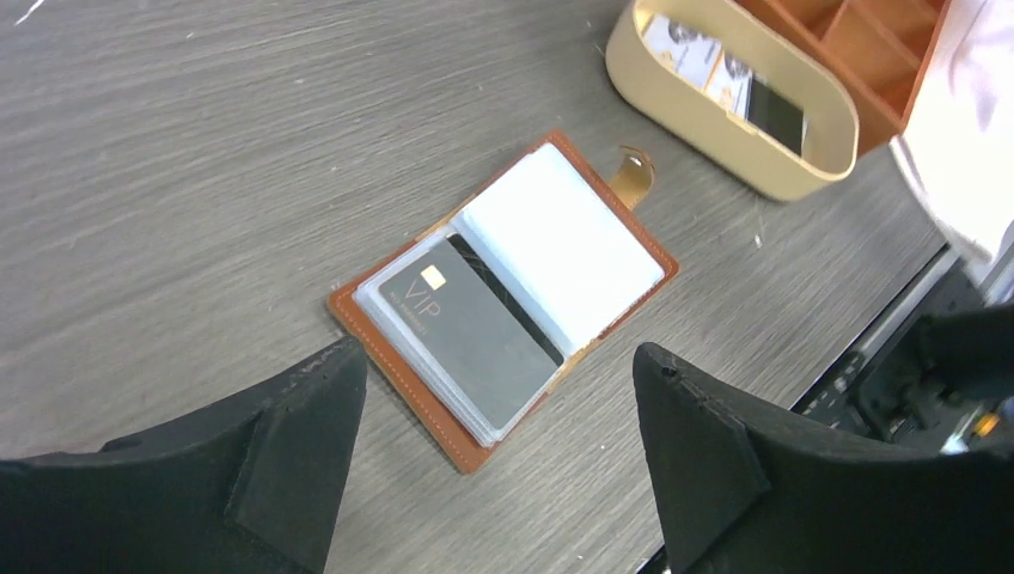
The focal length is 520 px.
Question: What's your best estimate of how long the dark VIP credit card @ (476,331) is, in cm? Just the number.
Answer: 8.6

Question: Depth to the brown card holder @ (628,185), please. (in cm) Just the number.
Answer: 28.1

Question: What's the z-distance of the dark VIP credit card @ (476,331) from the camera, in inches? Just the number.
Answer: 9.7

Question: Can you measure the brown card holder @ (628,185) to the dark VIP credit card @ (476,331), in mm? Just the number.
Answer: 116

